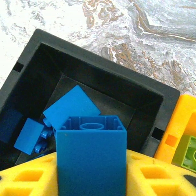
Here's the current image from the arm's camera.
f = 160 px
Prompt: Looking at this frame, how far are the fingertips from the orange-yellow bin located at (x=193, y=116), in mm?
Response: Distance is 82 mm.

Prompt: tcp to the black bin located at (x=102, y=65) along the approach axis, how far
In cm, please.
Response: I'd say 4.9 cm.

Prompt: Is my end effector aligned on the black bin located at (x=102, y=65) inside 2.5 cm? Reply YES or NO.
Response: NO

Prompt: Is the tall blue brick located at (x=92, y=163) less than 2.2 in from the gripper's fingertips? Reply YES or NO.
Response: YES

